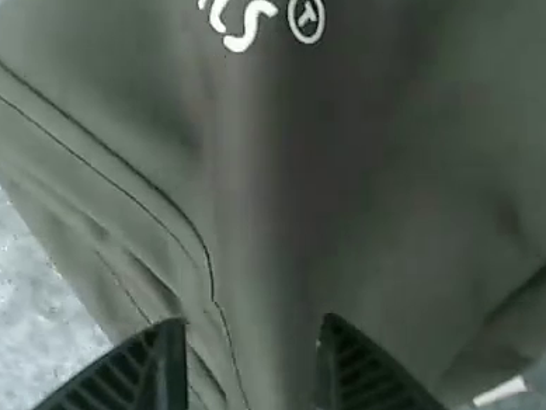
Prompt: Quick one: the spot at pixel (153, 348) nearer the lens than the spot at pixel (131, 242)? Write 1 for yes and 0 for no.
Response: 1

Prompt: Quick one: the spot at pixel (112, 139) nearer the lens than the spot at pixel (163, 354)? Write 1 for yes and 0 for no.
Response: 0

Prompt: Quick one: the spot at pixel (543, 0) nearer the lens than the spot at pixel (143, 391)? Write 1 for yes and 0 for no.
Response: 0

